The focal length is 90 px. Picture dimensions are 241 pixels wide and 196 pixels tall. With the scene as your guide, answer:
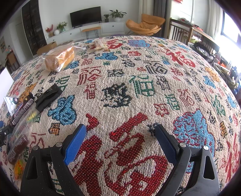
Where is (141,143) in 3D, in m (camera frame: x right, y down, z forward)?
(0.027, 0.052, 0.102)

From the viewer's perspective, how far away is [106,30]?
1.939 m

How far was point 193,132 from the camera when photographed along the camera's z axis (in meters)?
0.101

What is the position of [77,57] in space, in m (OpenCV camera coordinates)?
(-0.129, -0.130, 0.244)

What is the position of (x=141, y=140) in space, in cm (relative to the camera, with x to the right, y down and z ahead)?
(2.8, 5.0, 10.4)

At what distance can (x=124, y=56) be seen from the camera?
0.226 m

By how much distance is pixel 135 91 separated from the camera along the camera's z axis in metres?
0.150

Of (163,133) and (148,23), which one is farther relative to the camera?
(148,23)

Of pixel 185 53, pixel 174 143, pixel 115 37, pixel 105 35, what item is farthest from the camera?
pixel 105 35

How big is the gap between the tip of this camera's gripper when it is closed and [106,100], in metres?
0.043

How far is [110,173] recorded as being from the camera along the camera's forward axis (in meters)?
0.080

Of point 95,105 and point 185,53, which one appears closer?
point 95,105

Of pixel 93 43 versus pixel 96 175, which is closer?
pixel 96 175

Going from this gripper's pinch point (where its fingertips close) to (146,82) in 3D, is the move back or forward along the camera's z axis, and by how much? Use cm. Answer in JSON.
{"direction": "forward", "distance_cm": 2.8}

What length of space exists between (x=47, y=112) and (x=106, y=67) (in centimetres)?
15.2

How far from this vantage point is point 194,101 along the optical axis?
0.135 metres

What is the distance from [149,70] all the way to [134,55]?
75 millimetres

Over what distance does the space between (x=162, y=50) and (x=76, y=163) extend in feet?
1.220

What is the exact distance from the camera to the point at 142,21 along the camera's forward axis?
1.559 meters

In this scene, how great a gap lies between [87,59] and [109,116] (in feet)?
0.595

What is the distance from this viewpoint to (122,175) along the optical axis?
0.078 metres

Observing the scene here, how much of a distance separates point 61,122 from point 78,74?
0.371ft

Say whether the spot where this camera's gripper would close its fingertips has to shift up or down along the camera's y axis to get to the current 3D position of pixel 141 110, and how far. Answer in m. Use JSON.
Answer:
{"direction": "up", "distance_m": 0.022}

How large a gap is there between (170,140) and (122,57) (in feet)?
0.710

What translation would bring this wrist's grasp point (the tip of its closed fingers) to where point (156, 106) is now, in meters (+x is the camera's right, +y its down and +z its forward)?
(0.055, -0.026, 0.003)

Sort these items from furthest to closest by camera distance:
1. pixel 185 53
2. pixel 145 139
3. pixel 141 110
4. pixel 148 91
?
pixel 185 53 → pixel 148 91 → pixel 141 110 → pixel 145 139

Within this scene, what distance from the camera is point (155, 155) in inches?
3.59
